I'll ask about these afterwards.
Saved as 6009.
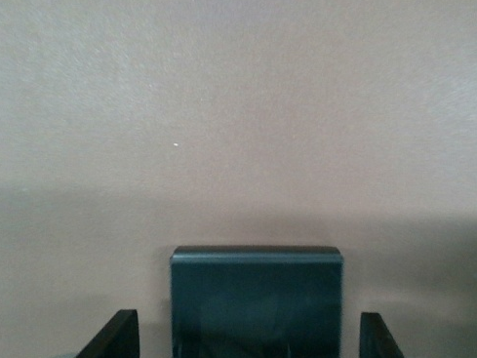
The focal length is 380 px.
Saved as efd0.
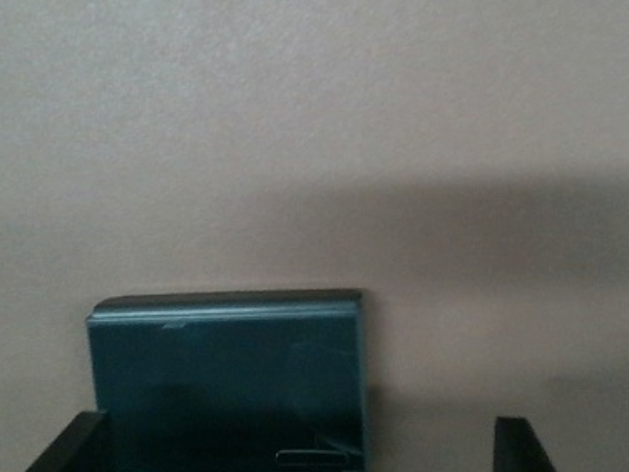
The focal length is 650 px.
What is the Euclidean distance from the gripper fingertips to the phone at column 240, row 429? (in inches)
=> 0.7 inches
